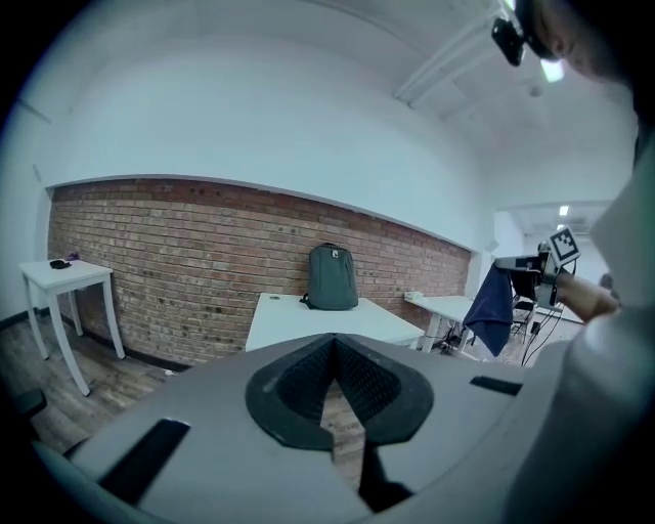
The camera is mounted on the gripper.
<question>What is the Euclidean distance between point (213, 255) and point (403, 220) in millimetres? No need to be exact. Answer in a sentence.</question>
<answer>A string stretched from point (213, 255) to point (403, 220) would measure 1384 mm.</answer>
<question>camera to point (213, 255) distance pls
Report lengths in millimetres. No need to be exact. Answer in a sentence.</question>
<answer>Point (213, 255) appears at a camera distance of 844 mm.</answer>
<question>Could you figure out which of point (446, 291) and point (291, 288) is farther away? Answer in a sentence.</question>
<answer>Out of point (446, 291) and point (291, 288), the one further from the camera is point (446, 291).</answer>
